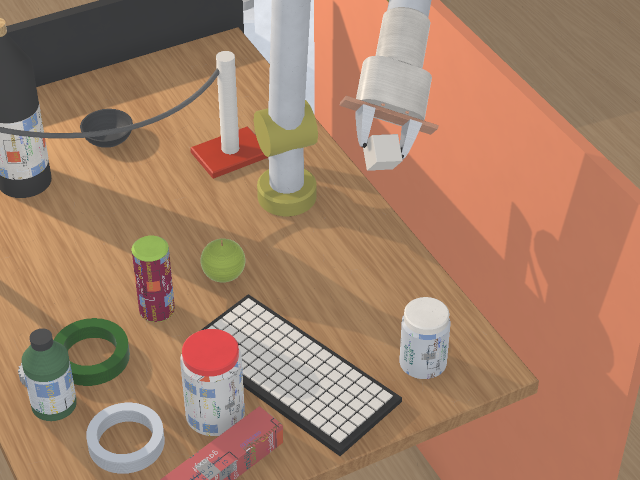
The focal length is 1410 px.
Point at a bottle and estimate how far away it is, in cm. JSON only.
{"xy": [48, 377], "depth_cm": 189.3}
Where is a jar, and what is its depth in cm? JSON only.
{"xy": [424, 338], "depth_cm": 194.7}
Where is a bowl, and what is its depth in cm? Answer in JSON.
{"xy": [106, 122], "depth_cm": 242.1}
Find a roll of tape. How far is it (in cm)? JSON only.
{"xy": [102, 332], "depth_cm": 205.7}
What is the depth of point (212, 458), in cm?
185.7
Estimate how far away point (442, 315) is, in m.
1.954
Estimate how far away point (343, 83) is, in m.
2.726
